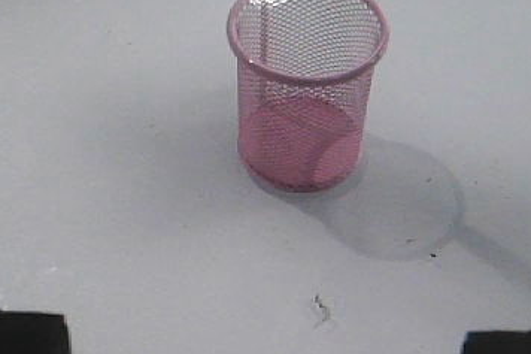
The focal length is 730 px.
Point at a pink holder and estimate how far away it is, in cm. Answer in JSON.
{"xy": [306, 35], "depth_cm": 44.9}
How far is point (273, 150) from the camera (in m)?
0.434
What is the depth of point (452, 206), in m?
0.453
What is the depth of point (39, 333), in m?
0.102
